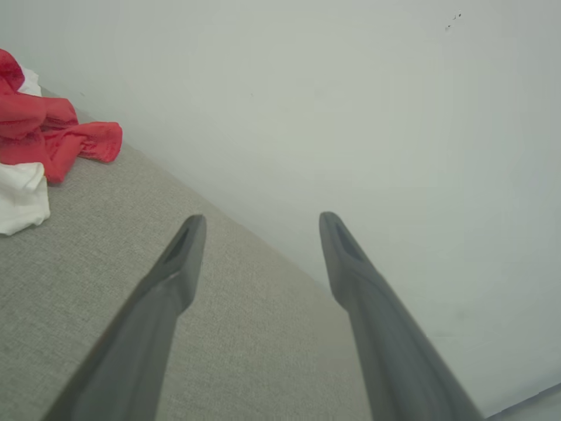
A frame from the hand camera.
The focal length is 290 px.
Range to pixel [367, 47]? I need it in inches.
About 21.2 in
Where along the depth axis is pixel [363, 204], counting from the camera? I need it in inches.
About 26.6 in
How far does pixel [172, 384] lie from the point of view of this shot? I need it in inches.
About 8.9 in
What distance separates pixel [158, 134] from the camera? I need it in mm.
About 611 mm
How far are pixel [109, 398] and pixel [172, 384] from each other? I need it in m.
About 0.206 m
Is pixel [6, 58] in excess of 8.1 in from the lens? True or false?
True
